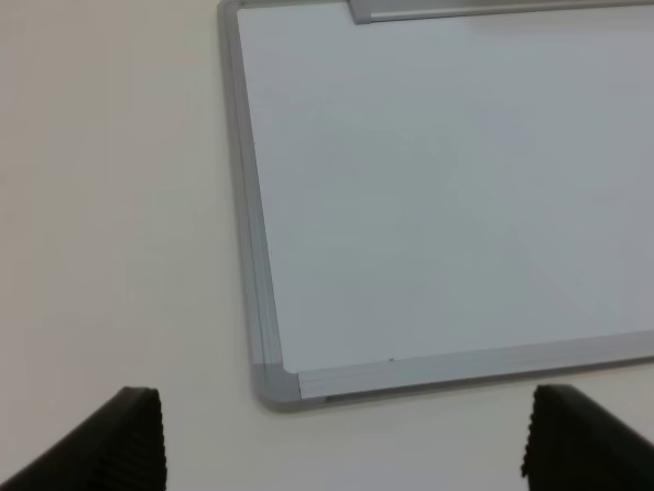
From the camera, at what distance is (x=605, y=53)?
1.709 feet

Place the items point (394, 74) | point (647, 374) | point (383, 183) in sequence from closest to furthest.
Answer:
1. point (647, 374)
2. point (383, 183)
3. point (394, 74)

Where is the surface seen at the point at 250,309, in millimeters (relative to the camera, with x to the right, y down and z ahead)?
(-41, 35, 362)

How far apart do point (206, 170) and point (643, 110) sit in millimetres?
308

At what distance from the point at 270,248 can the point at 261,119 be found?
11.4 cm

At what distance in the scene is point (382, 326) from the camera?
35.8cm

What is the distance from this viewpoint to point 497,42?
1.727 ft

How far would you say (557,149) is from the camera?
0.451 metres

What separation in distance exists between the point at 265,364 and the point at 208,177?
0.457ft

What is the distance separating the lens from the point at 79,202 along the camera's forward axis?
1.334 ft

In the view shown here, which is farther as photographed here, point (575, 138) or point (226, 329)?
point (575, 138)

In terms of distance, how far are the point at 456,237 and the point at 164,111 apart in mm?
218

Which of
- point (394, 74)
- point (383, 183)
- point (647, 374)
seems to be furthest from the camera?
point (394, 74)

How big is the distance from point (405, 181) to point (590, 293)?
5.05 inches

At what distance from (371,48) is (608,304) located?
26.2 cm

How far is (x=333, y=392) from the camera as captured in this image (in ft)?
1.092

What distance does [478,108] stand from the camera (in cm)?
47.5

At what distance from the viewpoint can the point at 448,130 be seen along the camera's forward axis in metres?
0.459

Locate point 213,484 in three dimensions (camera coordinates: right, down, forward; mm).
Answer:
(-51, 107, 303)

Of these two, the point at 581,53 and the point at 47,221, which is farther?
the point at 581,53

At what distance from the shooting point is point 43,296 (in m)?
0.363

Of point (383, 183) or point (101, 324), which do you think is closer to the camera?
point (101, 324)

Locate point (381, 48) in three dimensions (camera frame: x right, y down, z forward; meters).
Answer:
(0.042, -0.151, 0.516)
